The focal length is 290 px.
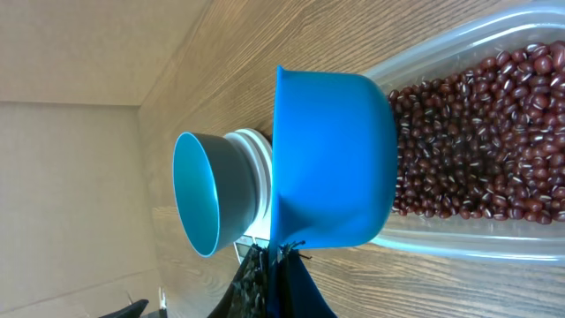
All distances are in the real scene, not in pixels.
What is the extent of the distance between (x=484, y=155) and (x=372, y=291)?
182mm

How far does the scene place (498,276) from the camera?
0.653 ft

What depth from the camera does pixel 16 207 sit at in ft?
2.68

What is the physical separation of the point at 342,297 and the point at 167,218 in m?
0.71

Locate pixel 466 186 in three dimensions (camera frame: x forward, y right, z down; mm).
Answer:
(181, 119, 19)

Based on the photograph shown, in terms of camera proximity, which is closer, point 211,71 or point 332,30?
point 332,30

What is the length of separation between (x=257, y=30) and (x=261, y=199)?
234mm

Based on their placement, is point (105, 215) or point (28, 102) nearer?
point (28, 102)

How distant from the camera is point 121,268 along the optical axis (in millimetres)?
993

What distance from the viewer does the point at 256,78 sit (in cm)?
41.5

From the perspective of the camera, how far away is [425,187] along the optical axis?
19.6 cm

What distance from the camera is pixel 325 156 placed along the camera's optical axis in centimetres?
9.4

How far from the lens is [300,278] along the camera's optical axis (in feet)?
0.23

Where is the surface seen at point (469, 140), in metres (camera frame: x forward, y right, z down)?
(0.177, 0.118, -0.011)

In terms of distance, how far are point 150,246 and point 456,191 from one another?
1.10 metres

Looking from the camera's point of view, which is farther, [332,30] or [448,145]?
[332,30]

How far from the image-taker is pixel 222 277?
591 millimetres
